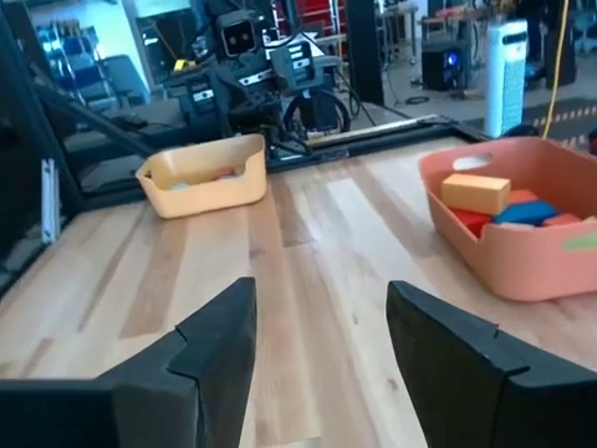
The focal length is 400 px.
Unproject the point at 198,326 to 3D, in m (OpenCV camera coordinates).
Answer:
(-0.019, 0.019, 0.075)

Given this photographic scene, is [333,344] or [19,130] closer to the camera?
[333,344]

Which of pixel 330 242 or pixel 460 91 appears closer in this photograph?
pixel 330 242

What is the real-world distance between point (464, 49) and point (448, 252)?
4610 mm

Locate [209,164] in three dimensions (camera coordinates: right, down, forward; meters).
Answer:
(-0.163, -0.107, 0.729)

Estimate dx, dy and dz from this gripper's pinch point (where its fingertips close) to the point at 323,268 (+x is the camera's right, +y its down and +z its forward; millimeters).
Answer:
(21, 29, 333)

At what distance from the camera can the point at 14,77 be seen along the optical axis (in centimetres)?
62.7

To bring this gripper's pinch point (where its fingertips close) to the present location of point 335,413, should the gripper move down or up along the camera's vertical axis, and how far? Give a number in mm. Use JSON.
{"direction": "down", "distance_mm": 111}

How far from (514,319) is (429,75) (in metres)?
4.72

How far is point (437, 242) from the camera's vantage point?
1.482ft

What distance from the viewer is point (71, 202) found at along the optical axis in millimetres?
729

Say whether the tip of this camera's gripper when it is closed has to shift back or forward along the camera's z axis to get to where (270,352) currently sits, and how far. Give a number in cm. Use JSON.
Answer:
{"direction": "forward", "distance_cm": 23.0}

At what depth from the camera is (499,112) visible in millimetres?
2060

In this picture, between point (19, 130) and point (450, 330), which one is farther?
point (19, 130)

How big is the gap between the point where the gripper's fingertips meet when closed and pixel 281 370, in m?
0.23

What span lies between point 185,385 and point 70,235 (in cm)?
70.0

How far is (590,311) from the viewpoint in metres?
0.32

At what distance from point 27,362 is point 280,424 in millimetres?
270

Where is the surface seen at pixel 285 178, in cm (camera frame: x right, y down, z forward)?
(-2.4, -8.1, 72.6)

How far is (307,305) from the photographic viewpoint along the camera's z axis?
0.39 metres

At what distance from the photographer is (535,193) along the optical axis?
47.6 cm

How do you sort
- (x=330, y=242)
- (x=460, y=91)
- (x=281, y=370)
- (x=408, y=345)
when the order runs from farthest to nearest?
(x=460, y=91) > (x=330, y=242) > (x=281, y=370) > (x=408, y=345)

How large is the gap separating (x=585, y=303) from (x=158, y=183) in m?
0.61

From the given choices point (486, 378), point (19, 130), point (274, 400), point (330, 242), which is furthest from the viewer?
point (19, 130)

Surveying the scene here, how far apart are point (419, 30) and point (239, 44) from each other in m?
4.93

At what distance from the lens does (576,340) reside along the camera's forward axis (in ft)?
0.99

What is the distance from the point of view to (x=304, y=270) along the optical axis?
444mm
